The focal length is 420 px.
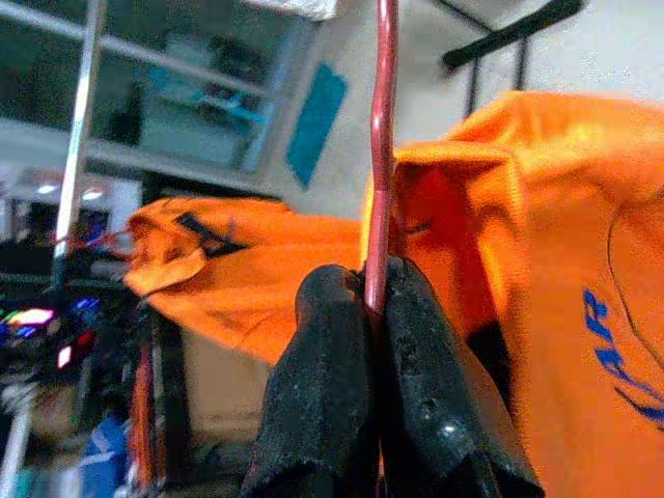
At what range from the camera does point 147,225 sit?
0.707 m

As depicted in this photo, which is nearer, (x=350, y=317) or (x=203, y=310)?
(x=350, y=317)

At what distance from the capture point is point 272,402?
0.203 ft

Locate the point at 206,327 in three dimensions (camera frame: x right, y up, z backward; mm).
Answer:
(-177, -120, -613)

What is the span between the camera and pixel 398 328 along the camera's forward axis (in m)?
0.070

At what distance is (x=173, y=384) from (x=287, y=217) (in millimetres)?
522

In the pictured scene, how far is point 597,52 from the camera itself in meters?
0.792

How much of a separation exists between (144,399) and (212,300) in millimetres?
516

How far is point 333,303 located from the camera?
0.072m

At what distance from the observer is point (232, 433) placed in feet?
3.191

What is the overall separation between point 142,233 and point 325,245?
12.88 inches

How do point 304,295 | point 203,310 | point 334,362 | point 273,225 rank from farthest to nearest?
point 273,225, point 203,310, point 304,295, point 334,362

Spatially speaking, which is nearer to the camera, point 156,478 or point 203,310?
point 203,310

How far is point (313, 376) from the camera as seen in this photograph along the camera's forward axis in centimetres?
6.1

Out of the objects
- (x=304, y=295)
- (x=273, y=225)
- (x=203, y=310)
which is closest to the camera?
(x=304, y=295)

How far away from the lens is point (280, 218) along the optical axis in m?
0.799

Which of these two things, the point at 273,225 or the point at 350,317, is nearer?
the point at 350,317

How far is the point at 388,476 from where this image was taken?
2.41 inches

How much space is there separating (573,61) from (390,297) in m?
0.965

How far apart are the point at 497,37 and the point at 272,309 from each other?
82.8 centimetres

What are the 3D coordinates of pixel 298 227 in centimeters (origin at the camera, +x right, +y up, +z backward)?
(-5.7, 3.5, -80.9)

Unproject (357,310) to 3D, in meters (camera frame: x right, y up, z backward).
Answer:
(0.005, -0.011, -0.072)

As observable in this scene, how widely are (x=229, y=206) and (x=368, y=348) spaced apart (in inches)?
29.28
